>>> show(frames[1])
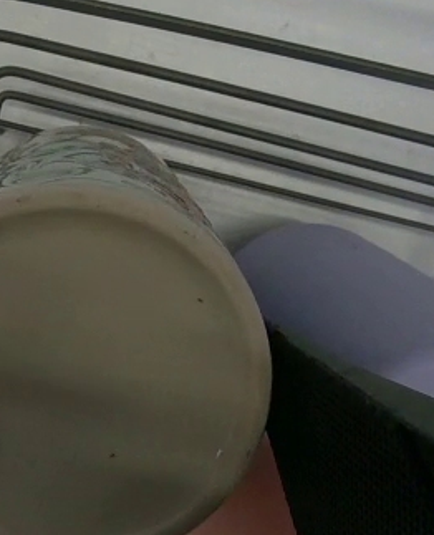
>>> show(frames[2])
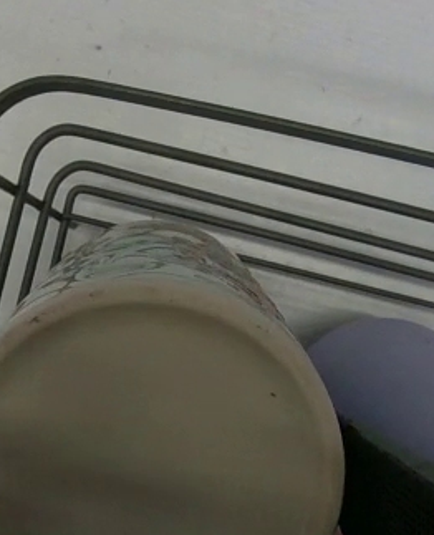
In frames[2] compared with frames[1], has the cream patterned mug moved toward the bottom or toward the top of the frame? Toward the bottom.
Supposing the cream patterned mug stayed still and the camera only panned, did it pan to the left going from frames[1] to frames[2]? Yes.
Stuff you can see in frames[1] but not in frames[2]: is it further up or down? Down.
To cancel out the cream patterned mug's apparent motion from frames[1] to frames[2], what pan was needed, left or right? Right.
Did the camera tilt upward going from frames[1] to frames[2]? Yes.
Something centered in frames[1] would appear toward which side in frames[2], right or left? Right.
